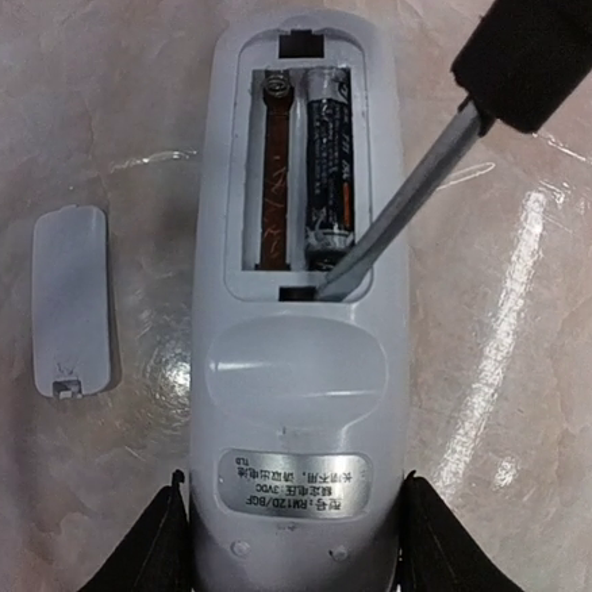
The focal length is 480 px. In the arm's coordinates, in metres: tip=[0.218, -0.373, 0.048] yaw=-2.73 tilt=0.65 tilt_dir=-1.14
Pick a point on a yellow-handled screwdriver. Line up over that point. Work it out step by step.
Yellow-handled screwdriver: at (534, 45)
Where the gripper would land: (291, 504)
Error right in the image ≈ 0.025 m
Error up in the image ≈ 0.060 m
Image right, in the arm's axes = (cos(yaw), sin(yaw)) = (cos(-2.73), sin(-2.73)) = (-0.916, -0.400)
Image up, in the arm's axes = (-sin(yaw), cos(yaw)) = (0.400, -0.916)
Move = error right × image right + error up × image up = 0.025 × (-0.916, -0.400) + 0.060 × (0.400, -0.916) = (0.001, -0.065) m
Target = tip + move = (0.218, -0.373) + (0.001, -0.065) = (0.219, -0.438) m
Distance to move = √(0.001² + (-0.065)²) = 0.065 m
Lined up already (within 0.02 m)? 0.065 ≥ 0.02, so no
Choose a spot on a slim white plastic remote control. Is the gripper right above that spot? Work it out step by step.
Slim white plastic remote control: at (298, 389)
Where the gripper would land: (291, 504)
Error right in the image ≈ 0.002 m
Error up in the image ≈ 0.027 m
Image right, in the arm's axes = (cos(yaw), sin(yaw)) = (cos(-2.73), sin(-2.73)) = (-0.916, -0.400)
Image up, in the arm's axes = (-sin(yaw), cos(yaw)) = (0.400, -0.916)
Move = error right × image right + error up × image up = 0.002 × (-0.916, -0.400) + 0.027 × (0.400, -0.916) = (0.009, -0.026) m
Target = tip + move = (0.218, -0.373) + (0.009, -0.026) = (0.227, -0.399) m
Distance to move = √(0.009² + (-0.026)²) = 0.028 m
Lined up (within 0.02 m)? 0.028 ≥ 0.02, so no
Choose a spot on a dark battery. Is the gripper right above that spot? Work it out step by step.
Dark battery: at (329, 160)
Where the gripper would land: (291, 504)
Error right in the image ≈ 0.009 m
Error up in the image ≈ 0.070 m
Image right, in the arm's axes = (cos(yaw), sin(yaw)) = (cos(-2.73), sin(-2.73)) = (-0.916, -0.400)
Image up, in the arm's axes = (-sin(yaw), cos(yaw)) = (0.400, -0.916)
Move = error right × image right + error up × image up = 0.009 × (-0.916, -0.400) + 0.070 × (0.400, -0.916) = (0.020, -0.068) m
Target = tip + move = (0.218, -0.373) + (0.020, -0.068) = (0.238, -0.441) m
Distance to move = √(0.020² + (-0.068)²) = 0.071 m
Lined up (within 0.02 m)? 0.071 ≥ 0.02, so no
